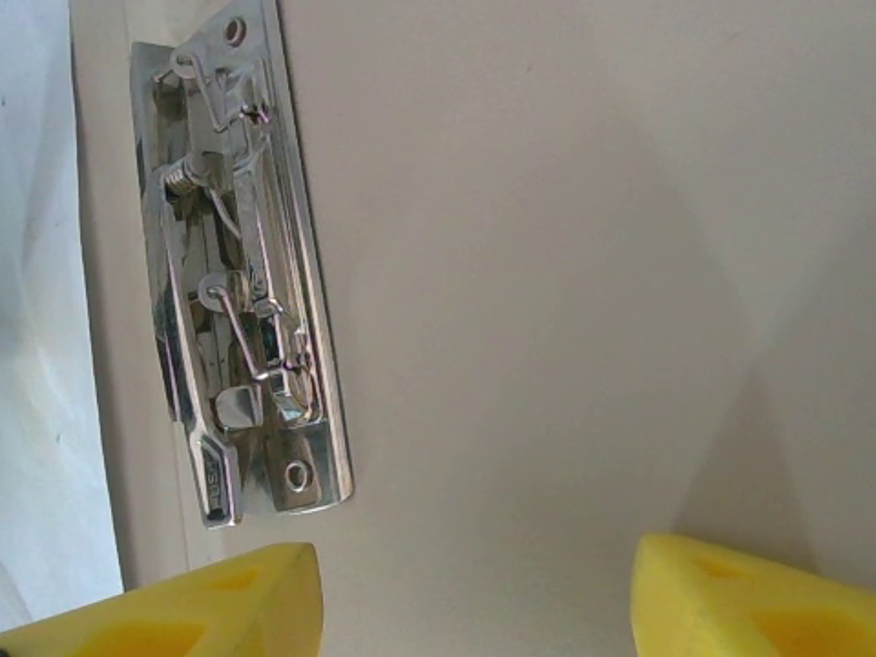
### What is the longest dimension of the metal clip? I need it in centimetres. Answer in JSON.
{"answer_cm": 9.8}

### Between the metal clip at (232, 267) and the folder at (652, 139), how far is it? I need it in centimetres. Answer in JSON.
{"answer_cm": 7.9}

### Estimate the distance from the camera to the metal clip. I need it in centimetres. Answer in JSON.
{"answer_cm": 13.3}

